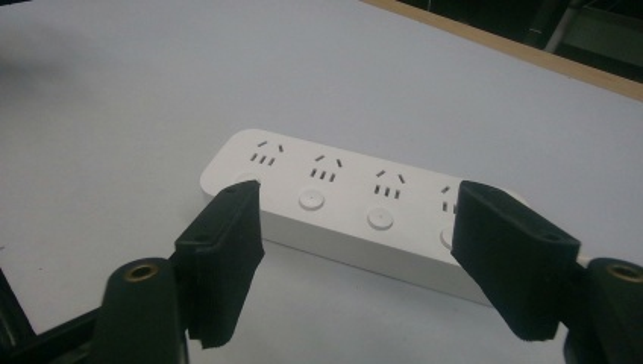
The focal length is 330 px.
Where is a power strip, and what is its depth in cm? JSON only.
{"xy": [360, 208], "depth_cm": 19.5}
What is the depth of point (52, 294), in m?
0.181
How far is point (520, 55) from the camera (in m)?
0.444
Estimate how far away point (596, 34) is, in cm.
142.1
